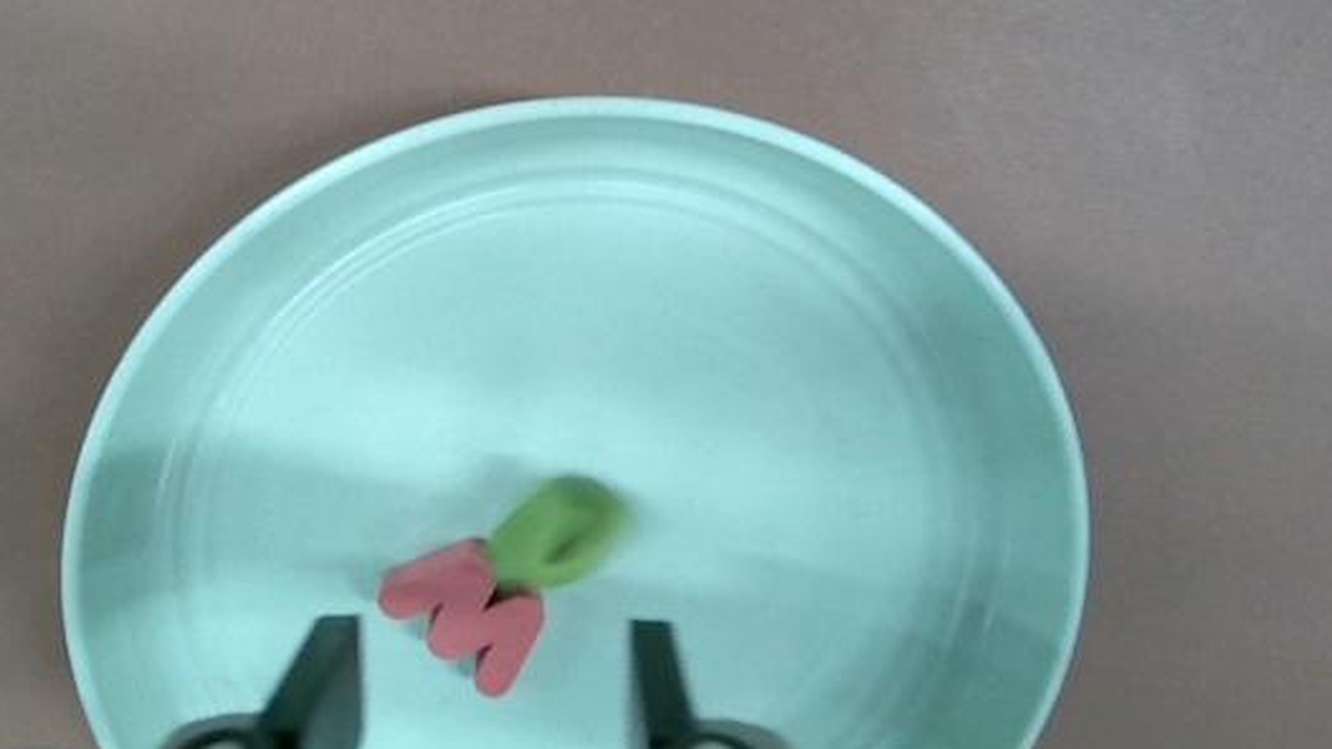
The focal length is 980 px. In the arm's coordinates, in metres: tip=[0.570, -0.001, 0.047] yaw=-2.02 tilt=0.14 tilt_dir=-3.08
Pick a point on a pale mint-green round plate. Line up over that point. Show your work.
Pale mint-green round plate: at (667, 302)
Where the gripper would land: (496, 558)
Gap right in the image ≈ 0.035 m
Gap up in the image ≈ 0.054 m
Image right, in the arm's axes = (cos(yaw), sin(yaw)) = (cos(-2.02), sin(-2.02)) = (-0.434, -0.901)
Image up, in the arm's axes = (-sin(yaw), cos(yaw)) = (0.901, -0.434)
Move = gap right · image right + gap up · image up = 0.035 · (-0.434, -0.901) + 0.054 · (0.901, -0.434) = (0.033, -0.055) m
Goal = tip + move = (0.570, -0.001) + (0.033, -0.055) = (0.603, -0.056) m
Length of the move = √(0.033² + (-0.055)²) = 0.064 m
Lined up already (within 0.02 m)? 0.064 ≥ 0.02, so no
